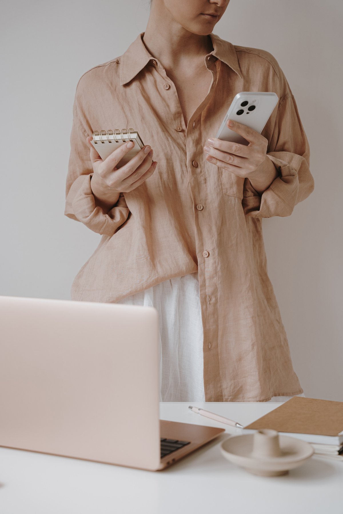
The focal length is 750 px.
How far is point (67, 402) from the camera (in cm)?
113.5
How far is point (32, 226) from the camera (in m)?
2.338
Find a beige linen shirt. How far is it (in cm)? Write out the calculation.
Pixel: (193, 210)
Opposite edges: (141, 35), (249, 400)
Size in pixels = √((249 − 141)² + (400 − 35)²) = 381 px
Physical size ≈ 90.3 cm
Distance = focal length × physical size ÷ size in pixels = 750 × 90.3 ÷ 381 = 177.8 cm
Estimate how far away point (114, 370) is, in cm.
110.3
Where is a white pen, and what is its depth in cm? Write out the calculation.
Pixel: (215, 417)
Opposite edges: (188, 406), (243, 427)
Size in pixels = √((243 − 188)² + (427 − 406)²) = 59 px
Physical size ≈ 10.2 cm
Distance = focal length × physical size ÷ size in pixels = 750 × 10.2 ÷ 59 = 129.7 cm
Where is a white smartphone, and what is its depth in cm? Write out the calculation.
Pixel: (248, 113)
Opposite edges: (218, 138), (273, 92)
Size in pixels = √((273 − 218)² + (138 − 92)²) = 72 px
Physical size ≈ 14.7 cm
Distance = focal length × physical size ÷ size in pixels = 750 × 14.7 ÷ 72 = 153.1 cm
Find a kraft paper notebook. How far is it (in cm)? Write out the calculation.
Pixel: (115, 142)
Opposite edges: (90, 141), (143, 145)
Size in pixels = √((143 − 90)² + (145 − 141)²) = 53 px
Physical size ≈ 11.3 cm
Distance = focal length × physical size ÷ size in pixels = 750 × 11.3 ÷ 53 = 159.9 cm
